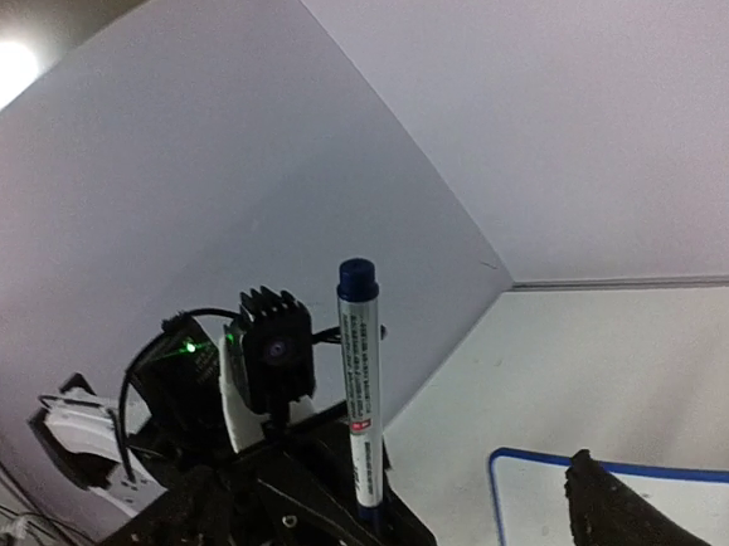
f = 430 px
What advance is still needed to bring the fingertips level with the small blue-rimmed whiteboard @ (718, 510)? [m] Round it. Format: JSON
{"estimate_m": 0.03}
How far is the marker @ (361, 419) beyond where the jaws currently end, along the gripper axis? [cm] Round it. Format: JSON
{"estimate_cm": 3}
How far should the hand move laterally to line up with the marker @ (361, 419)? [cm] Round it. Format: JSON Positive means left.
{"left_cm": 1}
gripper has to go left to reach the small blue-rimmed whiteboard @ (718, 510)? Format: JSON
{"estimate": false}
